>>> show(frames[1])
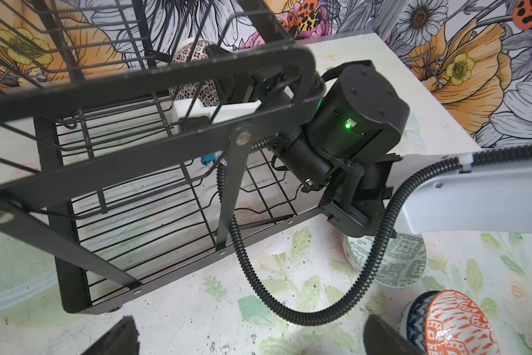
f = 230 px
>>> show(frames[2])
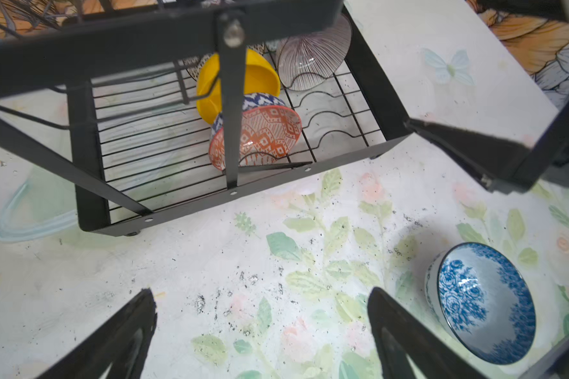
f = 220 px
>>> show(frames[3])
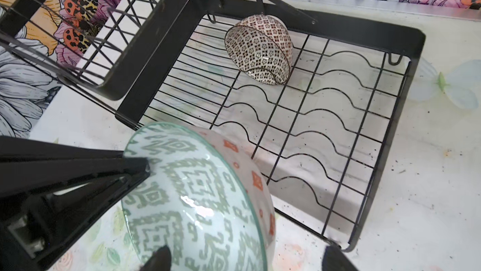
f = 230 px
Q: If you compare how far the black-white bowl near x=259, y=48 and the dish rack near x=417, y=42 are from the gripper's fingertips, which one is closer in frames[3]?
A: black-white bowl
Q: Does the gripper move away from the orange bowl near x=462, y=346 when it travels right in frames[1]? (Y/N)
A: N.
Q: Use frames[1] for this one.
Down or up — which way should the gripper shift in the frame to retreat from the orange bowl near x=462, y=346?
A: up
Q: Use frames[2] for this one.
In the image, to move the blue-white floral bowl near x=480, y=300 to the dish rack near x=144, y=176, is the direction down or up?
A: up
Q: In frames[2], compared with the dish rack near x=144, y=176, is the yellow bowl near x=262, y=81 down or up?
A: up
